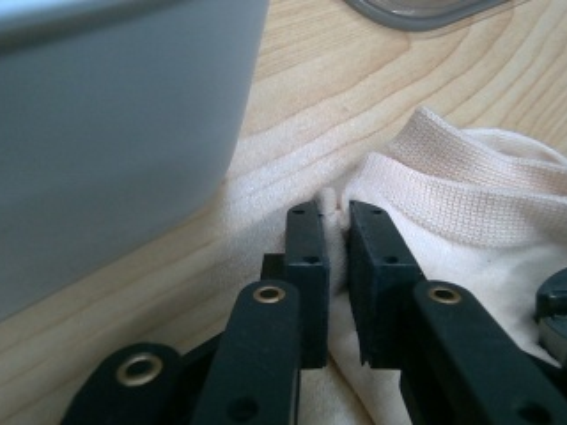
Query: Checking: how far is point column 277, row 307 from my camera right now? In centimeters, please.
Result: Somewhere near 6.6 cm.
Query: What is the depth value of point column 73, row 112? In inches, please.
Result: 1.9 in or so.
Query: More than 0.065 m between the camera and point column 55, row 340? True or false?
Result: True
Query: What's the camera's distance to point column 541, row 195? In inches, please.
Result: Maybe 3.8 in.
